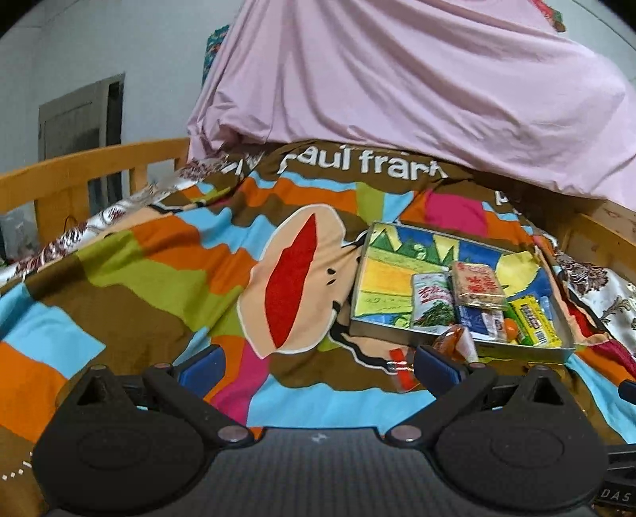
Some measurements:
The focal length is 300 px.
Report the depth value at the surface at <490, 245>. In centimetres, please. Answer: 51.5 cm.
whats closer to the camera the surface at <444, 79> or the surface at <139, 332> Answer: The nearer one is the surface at <139, 332>.
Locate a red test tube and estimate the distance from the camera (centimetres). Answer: I can't see the red test tube here.
How do the surface at <191, 188> and the yellow pack at <534, 320> compare, which is closer to the camera? Answer: the yellow pack at <534, 320>
